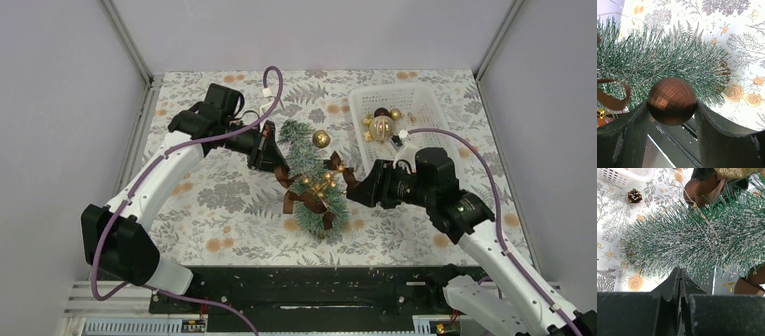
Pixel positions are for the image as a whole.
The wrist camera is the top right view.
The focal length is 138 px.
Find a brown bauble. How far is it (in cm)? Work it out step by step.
Pixel: (672, 98)
Opposite edges: (647, 101), (696, 101)
Span in pixels = 696 - 647 = 49 px
True span ≈ 4.6 cm
Depth = focal length × true span / span in pixels = 138 × 4.6 / 49 = 13.0 cm
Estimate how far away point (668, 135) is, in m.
0.422
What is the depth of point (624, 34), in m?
0.623
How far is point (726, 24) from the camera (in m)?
0.307
